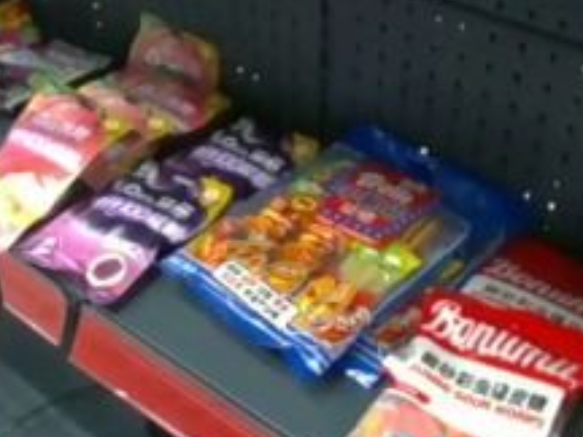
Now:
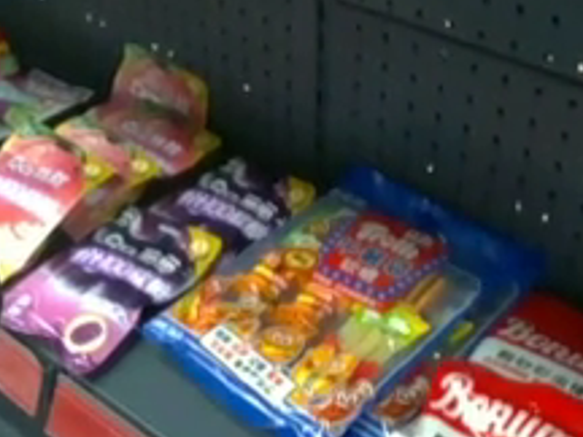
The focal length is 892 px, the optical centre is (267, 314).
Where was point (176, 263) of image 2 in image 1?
[190, 209]
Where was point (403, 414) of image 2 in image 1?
[397, 339]
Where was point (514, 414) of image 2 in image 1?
[496, 333]
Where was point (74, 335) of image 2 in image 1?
[96, 271]
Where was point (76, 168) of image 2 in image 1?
[97, 123]
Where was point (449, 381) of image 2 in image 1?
[439, 307]
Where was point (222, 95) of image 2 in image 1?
[232, 59]
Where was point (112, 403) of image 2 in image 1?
[131, 330]
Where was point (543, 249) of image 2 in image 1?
[529, 197]
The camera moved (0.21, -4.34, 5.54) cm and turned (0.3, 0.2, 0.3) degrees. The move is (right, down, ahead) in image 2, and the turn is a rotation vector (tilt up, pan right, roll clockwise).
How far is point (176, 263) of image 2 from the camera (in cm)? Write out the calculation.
In image 1: (190, 209)
Lens distortion: small
With the camera's turn undone = (190, 209) rotated by (-0.3, -0.2, -0.3) degrees = (186, 214)
Parallax in y = 214 − 263 = -49 px
Pixels from centre = 214 − 314 = -100 px
Depth = (focal length × move down − pixels from centre × move ahead) / parallax = (892 × (-4.34) − (-100) × 5.54) / (-49) = (-3871.28 − (-554)) / (-49) = -3317.28 / (-49) = 67.7 cm
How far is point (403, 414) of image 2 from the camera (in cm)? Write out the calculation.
In image 1: (397, 339)
Lens distortion: small
With the camera's turn undone = (397, 339) rotated by (-0.3, -0.2, -0.3) degrees = (394, 343)
Parallax in y = 343 − 414 = -71 px
Pixels from centre = 343 − 314 = 29 px
Depth = (focal length × move down − pixels from centre × move ahead) / parallax = (892 × (-4.34) − 29 × 5.54) / (-71) = (-3871.28 − 160.66) / (-71) = -4031.94 / (-71) = 56.8 cm
